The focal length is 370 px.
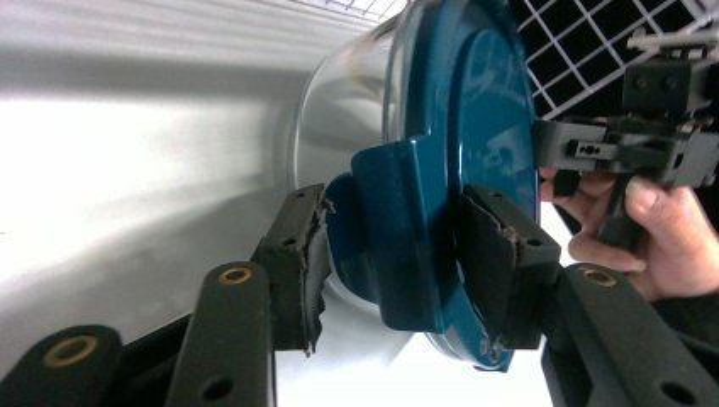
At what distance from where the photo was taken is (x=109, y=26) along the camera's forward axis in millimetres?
135

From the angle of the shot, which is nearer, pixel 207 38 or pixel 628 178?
pixel 207 38

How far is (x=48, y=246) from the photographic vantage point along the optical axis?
9.4cm

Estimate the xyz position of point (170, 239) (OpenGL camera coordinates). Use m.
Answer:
(-0.060, -0.011, -0.116)

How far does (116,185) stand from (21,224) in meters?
0.025

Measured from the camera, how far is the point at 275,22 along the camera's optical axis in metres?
0.213

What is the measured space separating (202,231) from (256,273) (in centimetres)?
6.6

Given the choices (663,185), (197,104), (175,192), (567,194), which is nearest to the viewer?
(175,192)

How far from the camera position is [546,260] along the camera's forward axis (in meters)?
0.070

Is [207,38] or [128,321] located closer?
[128,321]

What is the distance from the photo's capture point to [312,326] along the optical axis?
81 mm

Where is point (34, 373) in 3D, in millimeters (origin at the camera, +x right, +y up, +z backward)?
(-43, -23, -49)

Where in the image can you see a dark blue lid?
(462,128)

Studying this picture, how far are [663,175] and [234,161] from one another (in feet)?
0.687

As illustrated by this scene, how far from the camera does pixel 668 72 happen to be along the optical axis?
0.695 ft

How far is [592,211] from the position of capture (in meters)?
0.259

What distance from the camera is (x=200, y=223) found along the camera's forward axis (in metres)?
0.126

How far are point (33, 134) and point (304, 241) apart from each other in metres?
0.088
